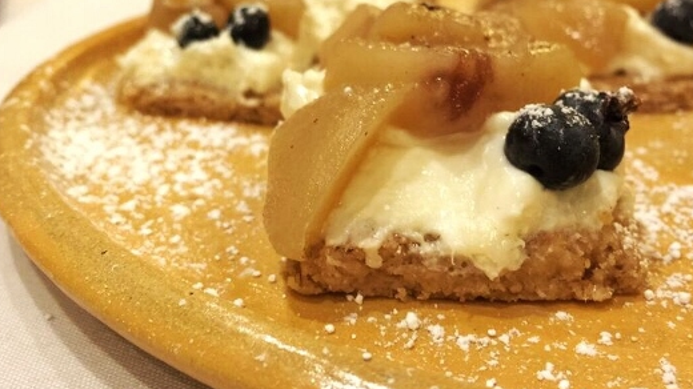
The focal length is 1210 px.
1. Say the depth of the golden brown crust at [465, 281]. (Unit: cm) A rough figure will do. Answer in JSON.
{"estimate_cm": 16}
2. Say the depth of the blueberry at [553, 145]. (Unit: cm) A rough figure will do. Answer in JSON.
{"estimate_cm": 16}
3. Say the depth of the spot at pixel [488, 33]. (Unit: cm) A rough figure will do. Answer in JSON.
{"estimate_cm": 18}
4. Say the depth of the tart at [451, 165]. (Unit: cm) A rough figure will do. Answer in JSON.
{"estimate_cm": 16}
